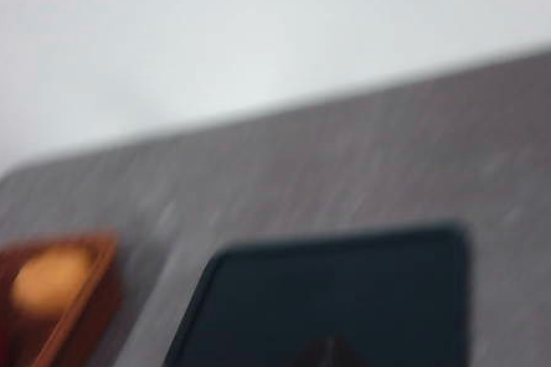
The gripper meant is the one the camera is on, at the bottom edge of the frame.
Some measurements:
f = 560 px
To be level with the black tray at x=328, y=303, the gripper must still advance 0.325 m.
